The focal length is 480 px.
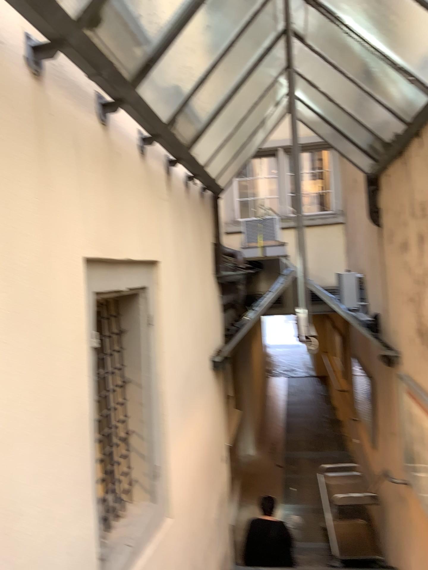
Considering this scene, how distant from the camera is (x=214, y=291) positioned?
498 centimetres

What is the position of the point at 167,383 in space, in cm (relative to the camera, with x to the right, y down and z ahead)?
(-32, 68, 322)

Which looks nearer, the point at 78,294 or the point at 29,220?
the point at 29,220

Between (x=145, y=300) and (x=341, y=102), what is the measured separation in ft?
7.00

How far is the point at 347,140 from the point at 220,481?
11.9 feet

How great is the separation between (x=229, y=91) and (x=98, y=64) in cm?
151

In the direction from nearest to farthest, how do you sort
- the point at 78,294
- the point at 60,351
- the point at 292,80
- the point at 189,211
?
the point at 60,351 < the point at 78,294 < the point at 292,80 < the point at 189,211

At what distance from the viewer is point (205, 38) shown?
2461 mm

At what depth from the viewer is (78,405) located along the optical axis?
1.89m

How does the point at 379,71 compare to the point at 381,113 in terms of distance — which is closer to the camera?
the point at 379,71

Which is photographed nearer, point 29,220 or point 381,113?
point 29,220

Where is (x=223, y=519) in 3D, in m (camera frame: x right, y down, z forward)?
(0.08, 2.47, 4.98)

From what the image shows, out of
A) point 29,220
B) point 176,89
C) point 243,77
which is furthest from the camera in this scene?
point 243,77

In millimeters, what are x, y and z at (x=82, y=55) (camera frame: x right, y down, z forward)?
(-505, -869, 1812)

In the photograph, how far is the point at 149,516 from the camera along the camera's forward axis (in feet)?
9.55

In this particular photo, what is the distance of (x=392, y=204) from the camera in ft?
13.8

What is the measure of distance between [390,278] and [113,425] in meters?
2.91

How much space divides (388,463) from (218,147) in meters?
3.37

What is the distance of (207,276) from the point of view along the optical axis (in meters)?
4.70

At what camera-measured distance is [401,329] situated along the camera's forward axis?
4145mm

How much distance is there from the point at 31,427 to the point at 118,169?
1.40 m

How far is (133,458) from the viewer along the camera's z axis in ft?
9.78

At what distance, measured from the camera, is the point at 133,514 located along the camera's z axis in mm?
2805
